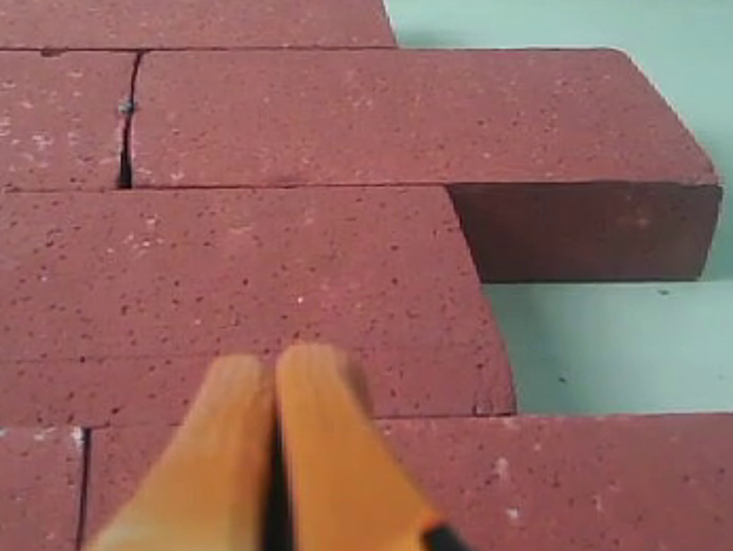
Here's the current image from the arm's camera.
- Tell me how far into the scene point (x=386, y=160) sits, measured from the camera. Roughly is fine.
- about 414 millimeters
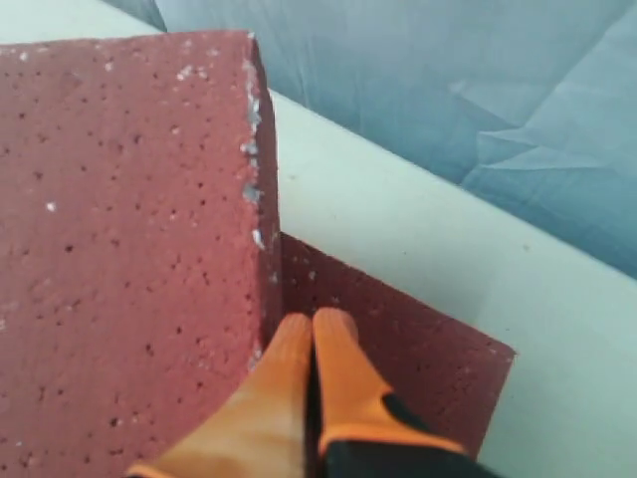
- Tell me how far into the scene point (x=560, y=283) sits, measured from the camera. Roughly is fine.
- about 250 millimeters
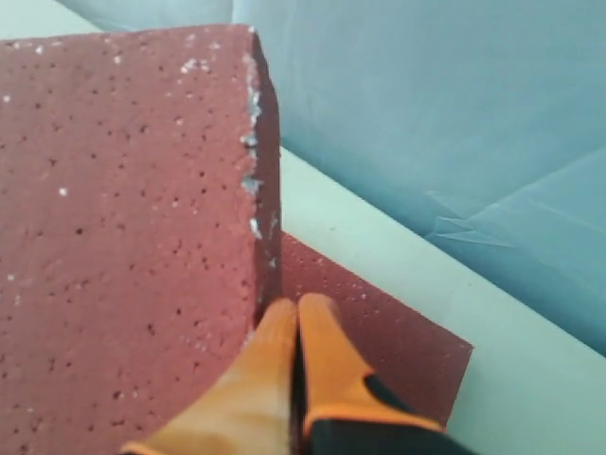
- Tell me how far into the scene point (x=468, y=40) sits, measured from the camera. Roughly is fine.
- about 230 millimeters
